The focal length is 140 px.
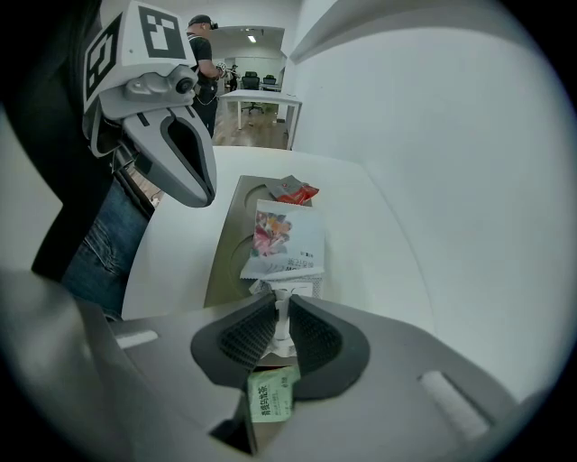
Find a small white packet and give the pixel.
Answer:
(290, 291)

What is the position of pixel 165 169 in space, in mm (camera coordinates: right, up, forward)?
(-95, 47, 81)

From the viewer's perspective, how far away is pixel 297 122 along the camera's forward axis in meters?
1.603

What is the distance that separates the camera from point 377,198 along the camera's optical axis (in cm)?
36.3

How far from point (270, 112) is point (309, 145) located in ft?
11.428

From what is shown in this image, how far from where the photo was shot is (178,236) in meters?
0.207

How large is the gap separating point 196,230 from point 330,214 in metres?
0.271

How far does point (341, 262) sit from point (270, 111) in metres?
4.707

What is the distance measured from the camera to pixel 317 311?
0.078 meters

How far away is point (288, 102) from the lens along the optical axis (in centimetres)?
138.1

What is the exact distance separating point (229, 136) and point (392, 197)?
274.8cm

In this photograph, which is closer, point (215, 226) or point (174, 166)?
point (174, 166)

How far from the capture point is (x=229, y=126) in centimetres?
238.4

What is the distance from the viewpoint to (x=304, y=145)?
125.8 centimetres

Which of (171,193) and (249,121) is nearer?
(171,193)

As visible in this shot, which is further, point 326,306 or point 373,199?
point 373,199

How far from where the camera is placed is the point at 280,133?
2.405m

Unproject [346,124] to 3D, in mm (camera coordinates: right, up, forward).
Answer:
(304, 525, 548)
